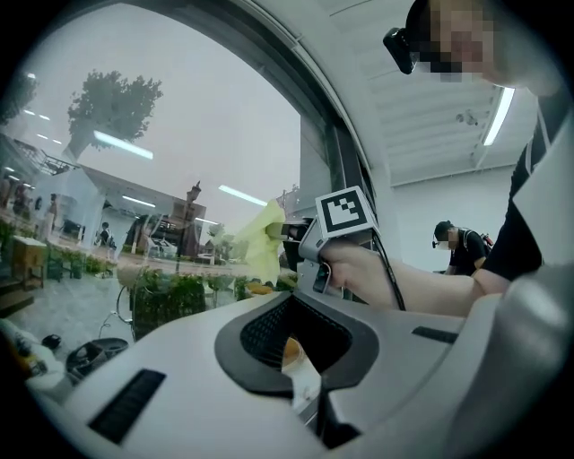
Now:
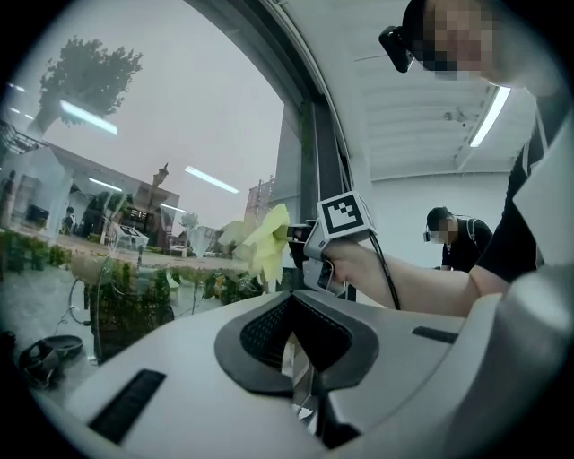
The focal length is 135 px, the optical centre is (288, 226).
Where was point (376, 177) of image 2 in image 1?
[396, 183]
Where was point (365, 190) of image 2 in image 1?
[386, 197]
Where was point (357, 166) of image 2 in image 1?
[378, 176]
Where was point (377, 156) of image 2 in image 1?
[395, 162]
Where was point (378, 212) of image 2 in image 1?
[399, 217]
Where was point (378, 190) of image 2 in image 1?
[399, 195]
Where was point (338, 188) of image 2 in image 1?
hidden
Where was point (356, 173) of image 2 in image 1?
[377, 182]
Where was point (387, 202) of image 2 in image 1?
[408, 206]
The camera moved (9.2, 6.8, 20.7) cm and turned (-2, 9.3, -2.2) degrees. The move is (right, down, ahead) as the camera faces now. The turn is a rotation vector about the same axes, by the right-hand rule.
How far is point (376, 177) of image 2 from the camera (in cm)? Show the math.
Same point in image 1: (396, 183)
Lens distortion: too large to triangulate
Depth ≈ 217.2 cm
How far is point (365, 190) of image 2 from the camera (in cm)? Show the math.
Same point in image 1: (386, 197)
Lens distortion: too large to triangulate
Depth ≈ 145.9 cm
